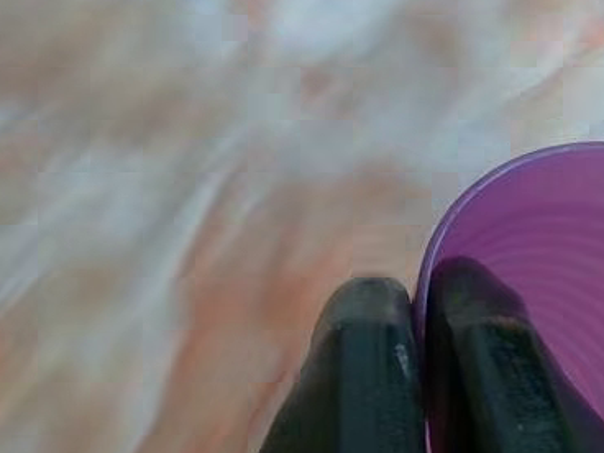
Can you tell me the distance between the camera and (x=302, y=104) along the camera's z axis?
0.264 m

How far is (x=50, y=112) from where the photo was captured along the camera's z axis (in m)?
0.283

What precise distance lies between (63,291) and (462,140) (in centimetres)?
15.1

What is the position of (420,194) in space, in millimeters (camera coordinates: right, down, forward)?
(42, -11, 232)

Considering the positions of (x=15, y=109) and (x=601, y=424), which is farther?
(x=15, y=109)

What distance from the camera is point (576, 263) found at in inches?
5.05

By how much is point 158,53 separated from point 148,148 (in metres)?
0.053

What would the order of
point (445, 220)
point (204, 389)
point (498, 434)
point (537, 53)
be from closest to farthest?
1. point (498, 434)
2. point (445, 220)
3. point (204, 389)
4. point (537, 53)

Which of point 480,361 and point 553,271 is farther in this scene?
point 553,271

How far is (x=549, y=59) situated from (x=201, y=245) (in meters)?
0.153

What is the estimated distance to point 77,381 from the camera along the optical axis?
0.701 ft

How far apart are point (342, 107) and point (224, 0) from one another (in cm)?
8.7

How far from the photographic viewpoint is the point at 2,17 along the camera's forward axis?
32.2 centimetres

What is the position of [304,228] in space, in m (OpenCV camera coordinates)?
(0.001, 0.001, 0.232)

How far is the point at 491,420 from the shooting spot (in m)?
0.061

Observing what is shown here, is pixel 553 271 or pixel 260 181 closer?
pixel 553 271

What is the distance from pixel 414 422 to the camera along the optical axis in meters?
0.063

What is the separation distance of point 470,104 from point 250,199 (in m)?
0.091

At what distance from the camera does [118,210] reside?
0.248 meters

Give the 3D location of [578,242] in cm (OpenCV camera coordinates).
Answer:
(5.5, 0.3, 12.7)

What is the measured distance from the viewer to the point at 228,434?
196 millimetres

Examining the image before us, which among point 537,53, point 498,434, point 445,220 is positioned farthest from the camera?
point 537,53
